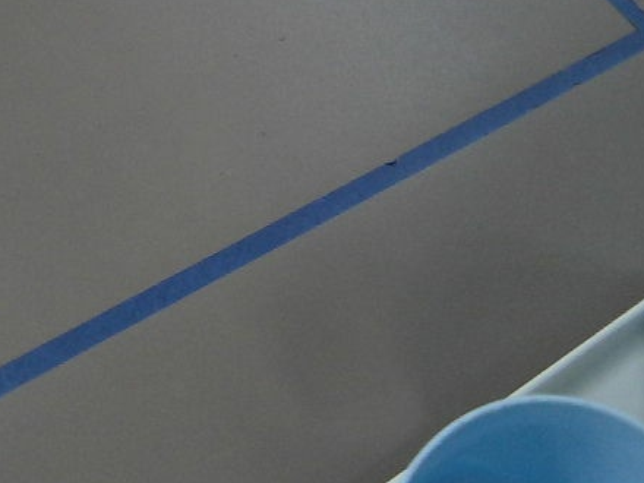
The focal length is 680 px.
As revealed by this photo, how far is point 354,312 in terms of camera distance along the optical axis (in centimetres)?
25.1

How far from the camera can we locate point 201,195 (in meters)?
0.268

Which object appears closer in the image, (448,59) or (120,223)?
(120,223)

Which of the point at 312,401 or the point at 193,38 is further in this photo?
the point at 193,38

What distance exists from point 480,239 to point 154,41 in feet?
0.538

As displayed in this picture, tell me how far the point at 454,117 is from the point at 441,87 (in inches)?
0.63

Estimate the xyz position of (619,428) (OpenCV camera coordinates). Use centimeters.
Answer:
(7.4, 4.7, 17.5)

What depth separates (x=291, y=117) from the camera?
0.282 metres

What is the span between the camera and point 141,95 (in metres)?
0.285

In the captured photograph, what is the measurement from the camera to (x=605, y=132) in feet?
0.923

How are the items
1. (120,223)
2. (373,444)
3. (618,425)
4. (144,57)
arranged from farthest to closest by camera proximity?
(144,57)
(120,223)
(373,444)
(618,425)

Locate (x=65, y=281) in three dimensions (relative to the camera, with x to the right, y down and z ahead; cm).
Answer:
(-9.6, 1.5, 25.3)

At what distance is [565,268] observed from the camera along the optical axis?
0.258m

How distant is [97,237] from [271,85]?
0.315ft

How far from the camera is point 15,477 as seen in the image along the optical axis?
0.227m

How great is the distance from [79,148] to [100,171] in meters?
0.015

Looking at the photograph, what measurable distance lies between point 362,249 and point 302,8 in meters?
0.120

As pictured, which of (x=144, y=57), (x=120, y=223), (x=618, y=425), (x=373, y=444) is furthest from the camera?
(x=144, y=57)

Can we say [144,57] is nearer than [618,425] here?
No

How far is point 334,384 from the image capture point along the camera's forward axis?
0.240m

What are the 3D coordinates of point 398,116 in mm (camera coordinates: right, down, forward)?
(32, -52, 283)

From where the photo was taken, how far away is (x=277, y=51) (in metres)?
0.294

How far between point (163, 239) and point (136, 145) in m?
0.044
